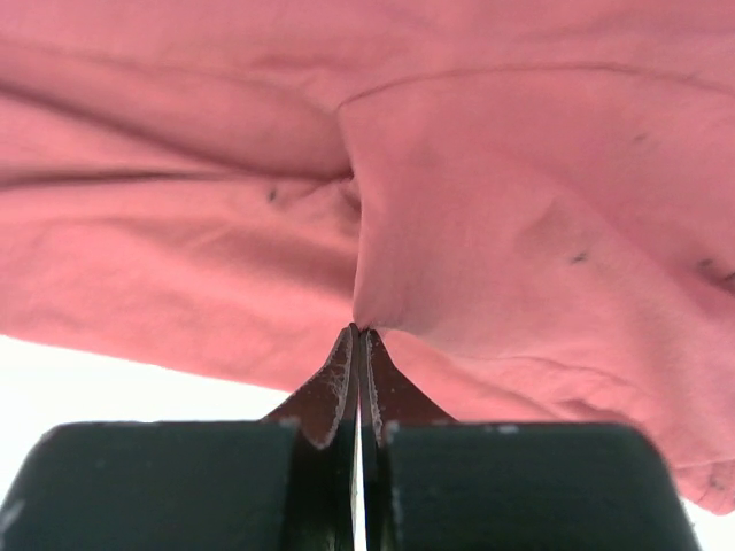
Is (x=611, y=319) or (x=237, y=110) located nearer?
(x=237, y=110)

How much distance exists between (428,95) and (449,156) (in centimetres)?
2.0

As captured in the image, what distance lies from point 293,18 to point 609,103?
108 millimetres

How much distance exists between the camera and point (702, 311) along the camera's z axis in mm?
167

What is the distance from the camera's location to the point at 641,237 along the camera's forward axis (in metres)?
0.171

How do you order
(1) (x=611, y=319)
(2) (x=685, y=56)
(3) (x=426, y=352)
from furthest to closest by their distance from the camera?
(3) (x=426, y=352), (1) (x=611, y=319), (2) (x=685, y=56)

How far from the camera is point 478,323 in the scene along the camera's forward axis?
0.171 m

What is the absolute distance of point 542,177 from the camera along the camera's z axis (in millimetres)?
153

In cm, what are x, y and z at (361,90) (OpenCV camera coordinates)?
(-0.1, -6.0, 14.4)

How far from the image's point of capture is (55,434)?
3.4 cm

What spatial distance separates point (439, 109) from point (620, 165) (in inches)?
2.81

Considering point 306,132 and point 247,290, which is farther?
point 247,290

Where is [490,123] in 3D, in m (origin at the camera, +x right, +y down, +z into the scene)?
(0.042, -0.051, 0.149)

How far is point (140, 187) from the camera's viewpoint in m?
0.153

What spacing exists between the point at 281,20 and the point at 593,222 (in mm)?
122

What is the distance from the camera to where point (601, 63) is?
0.144 metres

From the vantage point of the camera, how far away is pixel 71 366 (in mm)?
204

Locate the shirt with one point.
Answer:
(517, 207)
